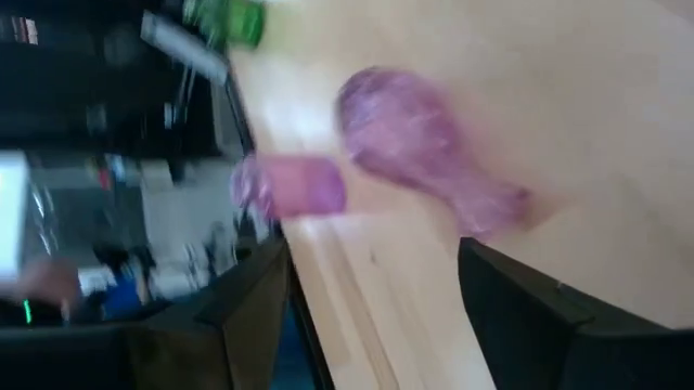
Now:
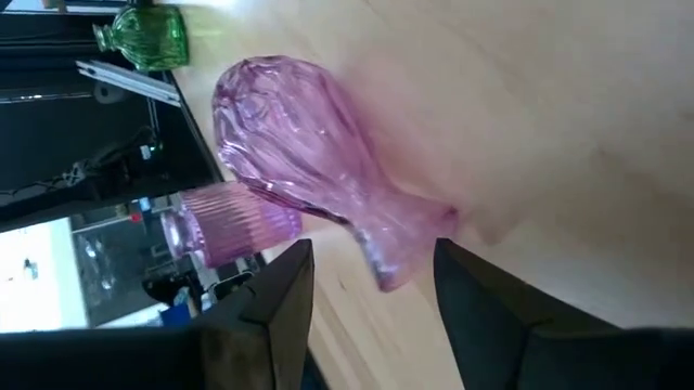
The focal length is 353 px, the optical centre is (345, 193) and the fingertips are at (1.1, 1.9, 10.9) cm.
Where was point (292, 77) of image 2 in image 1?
[410, 91]
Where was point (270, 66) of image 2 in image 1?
[391, 80]
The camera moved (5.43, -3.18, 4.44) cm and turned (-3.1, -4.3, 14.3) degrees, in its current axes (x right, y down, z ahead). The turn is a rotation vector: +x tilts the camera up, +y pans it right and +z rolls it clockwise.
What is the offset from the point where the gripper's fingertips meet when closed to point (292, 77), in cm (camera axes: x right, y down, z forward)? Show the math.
In image 1: (410, 91)
Lens distortion: small
Corrected for the turn = (410, 91) rotated by (3.1, 4.3, -14.3) degrees = (408, 52)
Shift in x = 408 - 292 = 116 px
Pixels from centre = 408 - 345 = 63 px
Depth = (focal length * move right - pixels from centre * move ahead) / shift = (353 * 5.43 - 63 * 4.44) / 116 = (1916.79 - 279.72) / 116 = 1637.07 / 116 = 14.1 cm
Right of the camera = (x - centre x) * depth / focal length = (292 - 345) * 14.1 / 353 = -2.1 cm
Down from the camera = (y - centre y) * depth / focal length = (77 - 193) * 14.1 / 353 = -4.6 cm
Offset = (right, down, depth) - fingertips = (-2.1, -4.6, 14.1) - (1.1, 1.9, 10.9) = (-3.2, -6.5, 3.2) cm
Would closing now pinch that exact spot? no
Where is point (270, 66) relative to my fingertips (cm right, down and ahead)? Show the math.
In image 1: (391, 80)
Lens distortion: small
Corrected for the turn = (391, 80) rotated by (3.1, 4.3, -14.3) degrees = (386, 46)
Shift in x = 386 - 270 = 116 px
Pixels from centre = 386 - 345 = 41 px
Depth = (focal length * move right - pixels from centre * move ahead) / shift = (353 * 5.43 - 41 * 4.44) / 116 = (1916.79 - 182.04) / 116 = 1734.75 / 116 = 15.0 cm
Right of the camera = (x - centre x) * depth / focal length = (270 - 345) * 15.0 / 353 = -3.2 cm
Down from the camera = (y - centre y) * depth / focal length = (66 - 193) * 15.0 / 353 = -5.4 cm
Offset = (right, down, depth) - fingertips = (-3.2, -5.4, 15.0) - (1.1, 1.9, 10.9) = (-4.3, -7.3, 4.1) cm
Would closing now pinch that exact spot? no
